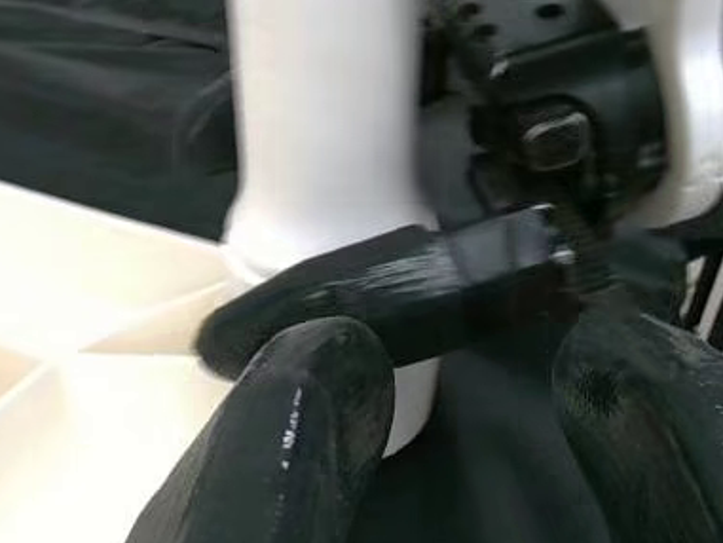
- Distance (the spot at (479, 416), the spot at (268, 122)) (inches): 4.9
- depth excess of the spot at (479, 416) over the spot at (268, 122) (inches): 3.2
- the spot at (317, 504) range from camera (inches): 2.4
- the spot at (667, 344) vs the spot at (462, 291) farther: spot at (462, 291)
- depth reading for the spot at (276, 414) (inches): 2.7
